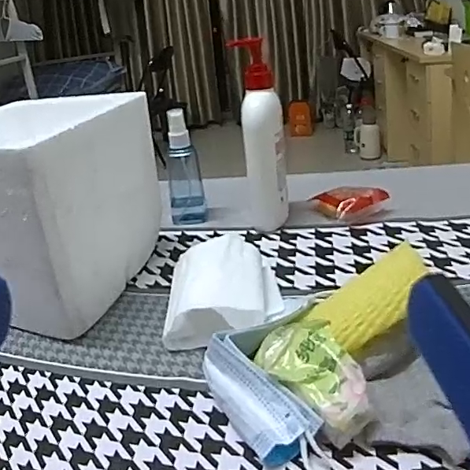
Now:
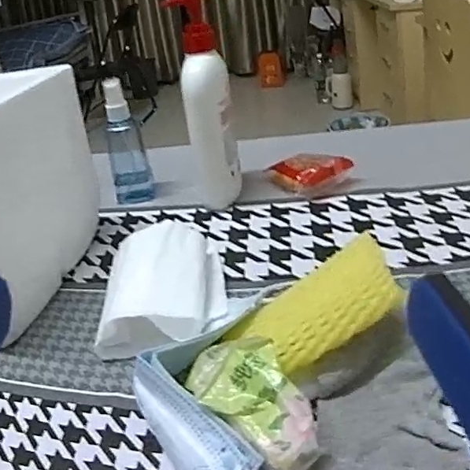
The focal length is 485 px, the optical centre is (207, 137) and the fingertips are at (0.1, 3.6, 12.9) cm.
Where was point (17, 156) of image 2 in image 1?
[101, 167]
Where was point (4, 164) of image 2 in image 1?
[91, 173]
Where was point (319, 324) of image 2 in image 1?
[367, 312]
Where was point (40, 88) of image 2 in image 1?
[123, 109]
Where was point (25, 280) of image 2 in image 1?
[97, 280]
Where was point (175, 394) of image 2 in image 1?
[245, 369]
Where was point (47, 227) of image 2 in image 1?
[120, 234]
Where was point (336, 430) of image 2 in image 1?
[381, 402]
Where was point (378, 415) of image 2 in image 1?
[416, 391]
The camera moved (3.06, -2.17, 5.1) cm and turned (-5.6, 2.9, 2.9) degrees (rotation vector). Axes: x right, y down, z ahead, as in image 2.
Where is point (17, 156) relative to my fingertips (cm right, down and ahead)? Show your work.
Same point in image 1: (101, 167)
Lens distortion: too large to triangulate
Estimated depth ≈ 31.6 cm
Right of the camera ≈ -13.1 cm
Down from the camera ≈ 1.3 cm
From the fingertips = (right, down, depth) - fingertips = (-13.1, 1.3, 31.6) - (0.1, 3.6, 12.9) = (-13.2, -2.3, 18.7) cm
Would closing now pinch that exact spot? no
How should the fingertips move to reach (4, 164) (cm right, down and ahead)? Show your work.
Same point in image 1: (91, 173)
Lens distortion: too large to triangulate
Estimated depth ≈ 30.2 cm
Right of the camera ≈ -13.5 cm
Down from the camera ≈ 1.8 cm
From the fingertips = (right, down, depth) - fingertips = (-13.5, 1.8, 30.2) - (0.1, 3.6, 12.9) = (-13.6, -1.8, 17.3) cm
Would closing now pinch that exact spot? no
